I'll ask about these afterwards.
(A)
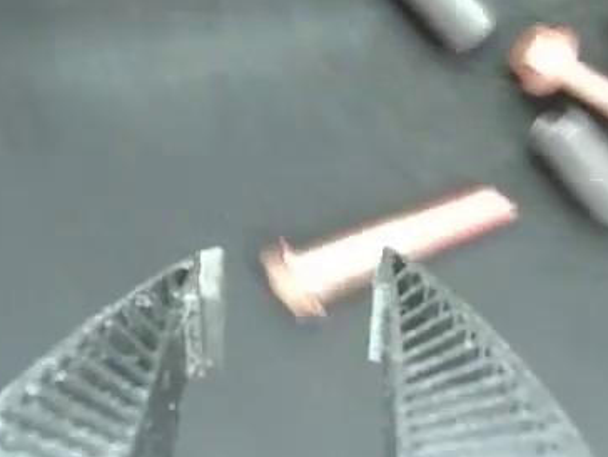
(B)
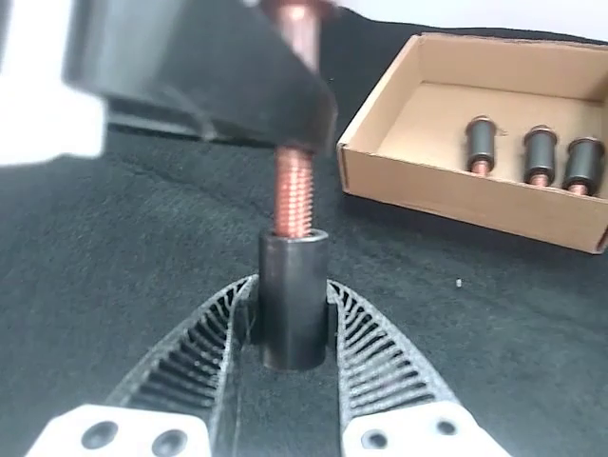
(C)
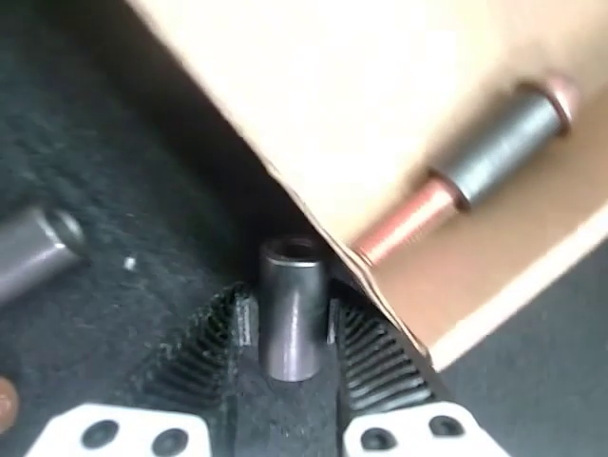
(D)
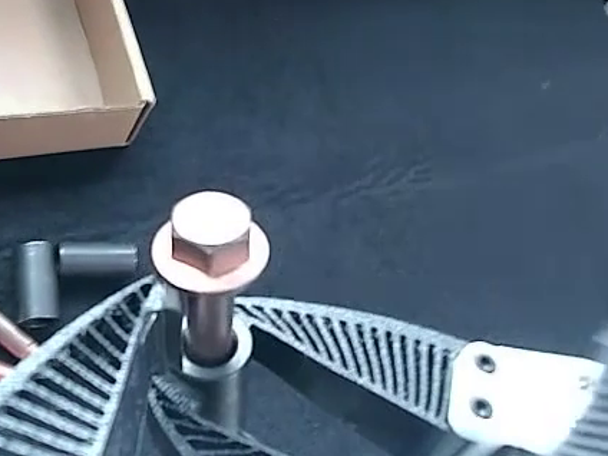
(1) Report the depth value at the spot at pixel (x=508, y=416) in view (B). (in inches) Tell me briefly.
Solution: Roughly 7.5 in.
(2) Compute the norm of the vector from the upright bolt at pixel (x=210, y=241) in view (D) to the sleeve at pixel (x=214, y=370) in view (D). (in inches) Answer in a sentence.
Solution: It's about 1.4 in.
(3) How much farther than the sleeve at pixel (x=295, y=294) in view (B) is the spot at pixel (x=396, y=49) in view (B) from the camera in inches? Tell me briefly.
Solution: By about 11.5 in.
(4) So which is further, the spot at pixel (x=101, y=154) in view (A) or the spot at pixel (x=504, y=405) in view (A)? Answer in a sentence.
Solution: It's the spot at pixel (x=101, y=154) in view (A).
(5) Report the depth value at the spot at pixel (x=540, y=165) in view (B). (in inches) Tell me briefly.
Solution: 9.9 in from the camera.
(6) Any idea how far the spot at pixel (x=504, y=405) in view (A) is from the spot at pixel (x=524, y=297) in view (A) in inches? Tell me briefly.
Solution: 5.8 in or so.
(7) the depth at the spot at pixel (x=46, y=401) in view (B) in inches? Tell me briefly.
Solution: Roughly 8.7 in.
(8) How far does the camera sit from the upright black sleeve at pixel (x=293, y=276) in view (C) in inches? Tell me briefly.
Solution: 4.4 in from the camera.
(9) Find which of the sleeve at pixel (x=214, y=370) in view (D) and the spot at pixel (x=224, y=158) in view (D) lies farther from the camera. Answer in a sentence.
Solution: The more distant is the spot at pixel (x=224, y=158) in view (D).
